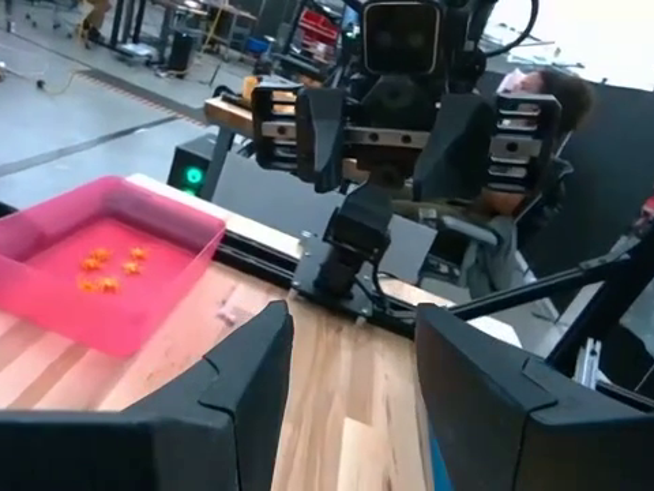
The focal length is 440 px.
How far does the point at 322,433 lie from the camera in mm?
447

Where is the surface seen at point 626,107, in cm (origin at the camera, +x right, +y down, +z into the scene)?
(224.2, -103.8, 333.7)

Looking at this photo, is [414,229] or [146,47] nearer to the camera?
[414,229]

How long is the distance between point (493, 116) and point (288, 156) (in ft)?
0.441

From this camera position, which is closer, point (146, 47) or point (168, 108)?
point (168, 108)

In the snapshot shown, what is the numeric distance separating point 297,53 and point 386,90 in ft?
10.608

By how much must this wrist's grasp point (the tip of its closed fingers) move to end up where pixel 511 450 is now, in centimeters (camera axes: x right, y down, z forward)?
(1.9, 0.9, -4.6)

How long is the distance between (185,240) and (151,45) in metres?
5.857

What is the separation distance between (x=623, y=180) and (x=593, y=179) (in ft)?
0.968

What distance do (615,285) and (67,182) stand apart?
8.711 ft

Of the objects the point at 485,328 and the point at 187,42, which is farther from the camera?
the point at 187,42

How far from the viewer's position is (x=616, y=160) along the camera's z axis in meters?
3.192

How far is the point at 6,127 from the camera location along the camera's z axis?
2.756 meters

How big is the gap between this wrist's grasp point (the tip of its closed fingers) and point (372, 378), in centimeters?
47.2

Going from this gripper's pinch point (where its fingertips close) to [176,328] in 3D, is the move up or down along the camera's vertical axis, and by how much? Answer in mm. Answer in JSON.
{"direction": "down", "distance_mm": 74}

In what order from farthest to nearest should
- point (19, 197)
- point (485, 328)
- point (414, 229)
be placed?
point (19, 197) → point (414, 229) → point (485, 328)

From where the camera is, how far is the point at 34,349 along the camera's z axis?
399mm

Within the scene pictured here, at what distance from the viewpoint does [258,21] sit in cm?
532.2

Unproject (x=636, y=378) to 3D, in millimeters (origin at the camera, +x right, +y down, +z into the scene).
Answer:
(1683, 722, 2405)

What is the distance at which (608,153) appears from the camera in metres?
3.296

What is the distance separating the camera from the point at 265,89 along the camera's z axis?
286mm

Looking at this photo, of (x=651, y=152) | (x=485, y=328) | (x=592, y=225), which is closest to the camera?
(x=485, y=328)

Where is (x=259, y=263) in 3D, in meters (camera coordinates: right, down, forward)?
(-0.102, 0.028, 0.666)

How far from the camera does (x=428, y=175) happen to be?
0.693 ft

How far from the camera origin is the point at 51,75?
3.929 m

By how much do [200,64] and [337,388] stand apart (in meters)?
6.072

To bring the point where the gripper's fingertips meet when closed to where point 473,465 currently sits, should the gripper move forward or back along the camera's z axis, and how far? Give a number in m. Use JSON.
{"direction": "back", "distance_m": 0.035}
